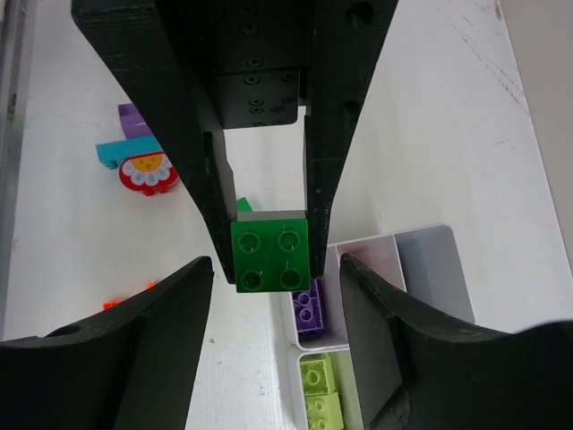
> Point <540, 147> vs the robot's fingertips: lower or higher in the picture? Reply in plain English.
In the picture, point <540, 147> appears higher than the robot's fingertips.
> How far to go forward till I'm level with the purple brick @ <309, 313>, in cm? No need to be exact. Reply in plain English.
Ignoring sideways offset, the purple brick @ <309, 313> is ahead of the fingertips along the tool axis by 8 centimeters.
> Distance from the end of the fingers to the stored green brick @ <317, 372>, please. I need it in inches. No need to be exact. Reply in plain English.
The gap between the jaw tips and the stored green brick @ <317, 372> is about 9 inches.
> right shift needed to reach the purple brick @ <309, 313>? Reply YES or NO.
YES
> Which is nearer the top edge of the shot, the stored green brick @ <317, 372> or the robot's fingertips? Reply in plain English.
The robot's fingertips are nearer the top of the shot than the stored green brick @ <317, 372>.
